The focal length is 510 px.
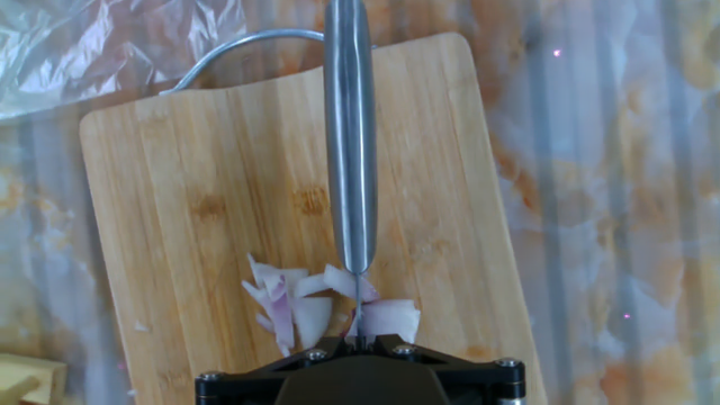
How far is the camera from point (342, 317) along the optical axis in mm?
295

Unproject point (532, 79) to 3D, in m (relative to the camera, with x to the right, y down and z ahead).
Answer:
(0.101, -0.078, 0.305)

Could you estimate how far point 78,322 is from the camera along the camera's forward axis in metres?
0.322

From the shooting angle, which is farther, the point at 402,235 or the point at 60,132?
the point at 60,132

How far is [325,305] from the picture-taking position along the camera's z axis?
29.0 cm

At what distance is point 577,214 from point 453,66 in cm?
11.5

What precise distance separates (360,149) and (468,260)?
0.493ft

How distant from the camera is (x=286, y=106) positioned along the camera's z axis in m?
0.296

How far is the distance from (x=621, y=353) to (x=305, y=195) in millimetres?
210

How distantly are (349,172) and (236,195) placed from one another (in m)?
0.152

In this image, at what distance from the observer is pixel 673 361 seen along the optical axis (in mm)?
302

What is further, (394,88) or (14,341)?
(14,341)

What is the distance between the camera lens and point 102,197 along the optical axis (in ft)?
0.993

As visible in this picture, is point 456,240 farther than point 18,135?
No

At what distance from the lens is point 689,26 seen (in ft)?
0.979

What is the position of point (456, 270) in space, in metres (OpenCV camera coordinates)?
(0.053, 0.035, 0.292)

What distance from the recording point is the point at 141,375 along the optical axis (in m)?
0.303

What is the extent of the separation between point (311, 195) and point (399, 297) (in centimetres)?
7.9

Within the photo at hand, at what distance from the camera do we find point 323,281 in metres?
0.288

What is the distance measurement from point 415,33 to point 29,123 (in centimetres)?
24.8

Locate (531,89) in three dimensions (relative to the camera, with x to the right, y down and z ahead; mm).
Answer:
(100, -72, 305)
